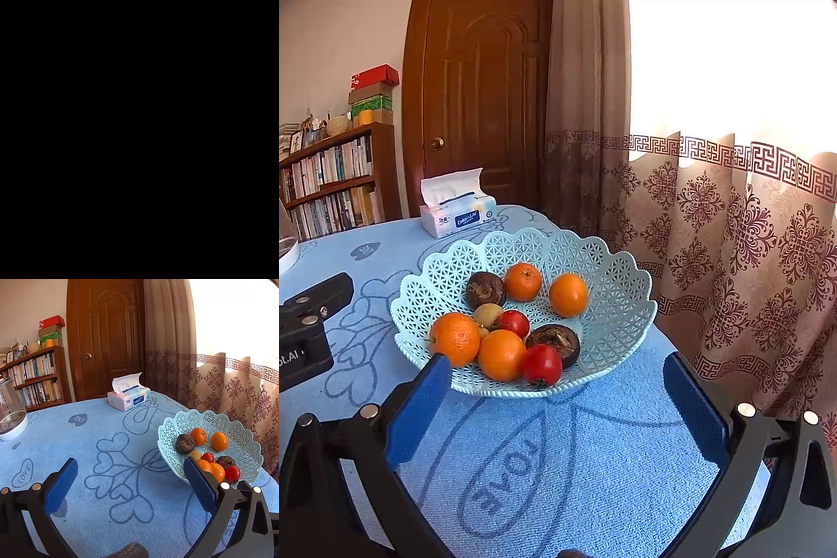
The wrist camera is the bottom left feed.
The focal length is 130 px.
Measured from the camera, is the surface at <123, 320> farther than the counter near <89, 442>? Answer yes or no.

Yes

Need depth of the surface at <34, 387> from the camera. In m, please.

0.985 m

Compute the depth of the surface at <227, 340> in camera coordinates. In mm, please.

506 mm

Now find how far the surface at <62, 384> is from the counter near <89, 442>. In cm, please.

103.4 cm

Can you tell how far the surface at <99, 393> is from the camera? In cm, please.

137.2 cm

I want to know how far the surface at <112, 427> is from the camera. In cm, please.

33.4 cm

